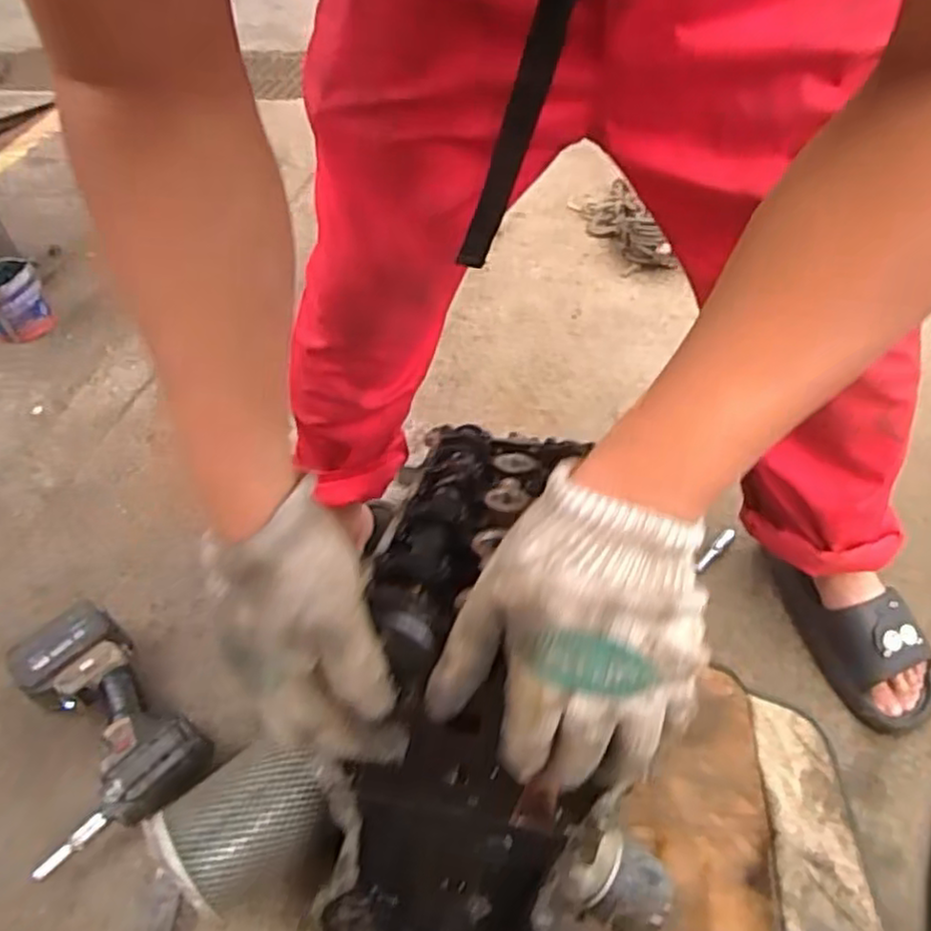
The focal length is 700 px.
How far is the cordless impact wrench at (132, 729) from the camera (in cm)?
83.5
